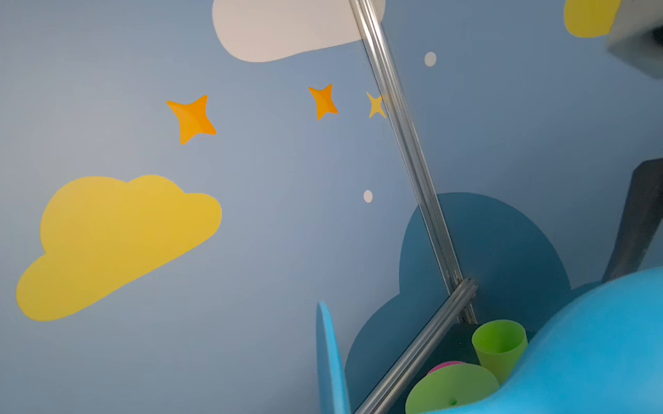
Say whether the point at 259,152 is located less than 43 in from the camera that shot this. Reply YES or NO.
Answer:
YES
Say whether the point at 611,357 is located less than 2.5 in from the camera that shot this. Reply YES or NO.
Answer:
NO
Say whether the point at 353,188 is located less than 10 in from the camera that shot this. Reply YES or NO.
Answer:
NO
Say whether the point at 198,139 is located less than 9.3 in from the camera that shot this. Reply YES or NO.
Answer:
NO
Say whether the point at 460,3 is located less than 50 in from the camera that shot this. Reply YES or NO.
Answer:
YES
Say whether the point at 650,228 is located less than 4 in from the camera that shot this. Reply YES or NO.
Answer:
NO
